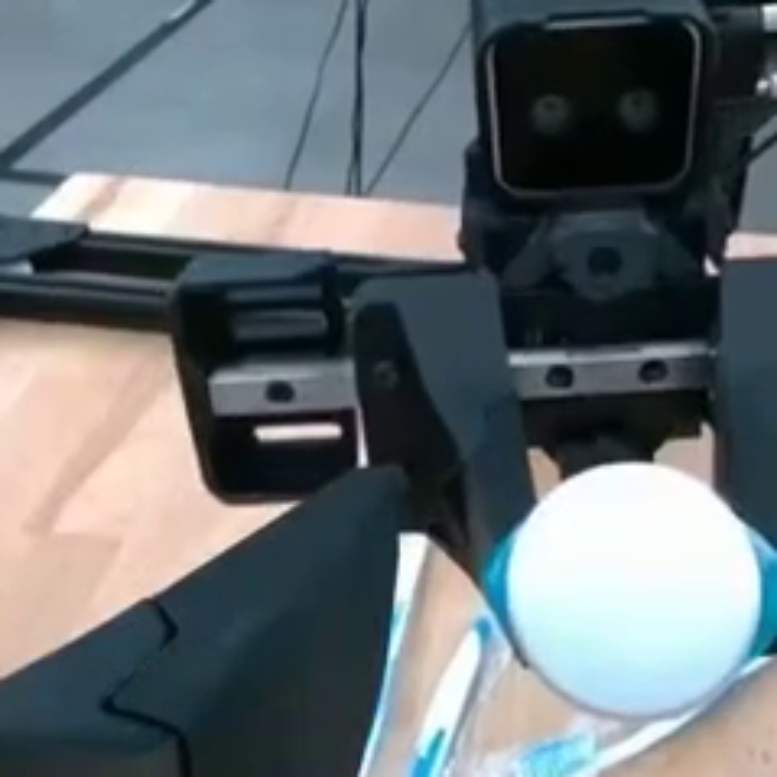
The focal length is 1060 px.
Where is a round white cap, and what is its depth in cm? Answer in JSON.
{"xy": [635, 570], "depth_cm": 10.1}
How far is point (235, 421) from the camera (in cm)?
23.4
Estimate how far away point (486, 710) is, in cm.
39.1
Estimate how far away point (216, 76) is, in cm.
308.5
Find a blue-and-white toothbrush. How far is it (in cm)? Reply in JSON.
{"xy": [453, 684], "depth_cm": 39.9}
